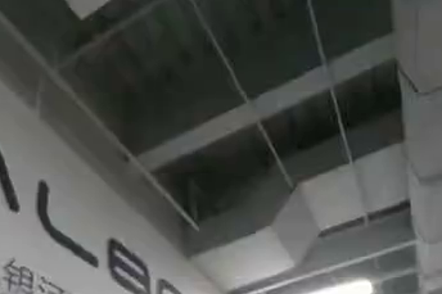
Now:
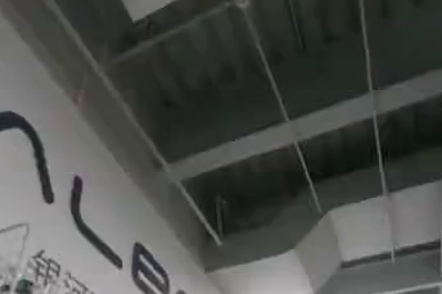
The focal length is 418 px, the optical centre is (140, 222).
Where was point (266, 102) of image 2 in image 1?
[226, 84]
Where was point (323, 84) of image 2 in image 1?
[278, 59]
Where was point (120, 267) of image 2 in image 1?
[95, 265]
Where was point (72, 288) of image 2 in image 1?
[48, 292]
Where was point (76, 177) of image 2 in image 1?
[41, 182]
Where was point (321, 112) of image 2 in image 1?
[279, 87]
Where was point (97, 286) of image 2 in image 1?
[73, 287]
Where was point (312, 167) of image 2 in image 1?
[279, 143]
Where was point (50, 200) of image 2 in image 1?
[16, 208]
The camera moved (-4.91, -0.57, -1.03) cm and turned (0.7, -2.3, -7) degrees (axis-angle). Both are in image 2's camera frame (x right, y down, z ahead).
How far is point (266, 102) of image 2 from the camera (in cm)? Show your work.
Same point in image 1: (226, 84)
Lens distortion: small
Corrected for the turn = (226, 84) rotated by (-0.7, 2.3, 7) degrees = (259, 101)
Shift in x = 259 - 266 = -7 px, too small to triangulate
Depth by eye ~ 247.4 cm
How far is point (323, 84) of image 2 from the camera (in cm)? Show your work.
Same point in image 1: (278, 59)
Lens distortion: small
Corrected for the turn = (278, 59) rotated by (-0.7, 2.3, 7) degrees = (315, 82)
Shift in x = 315 - 323 = -8 px, too small to triangulate
Depth by eye ~ 232.5 cm
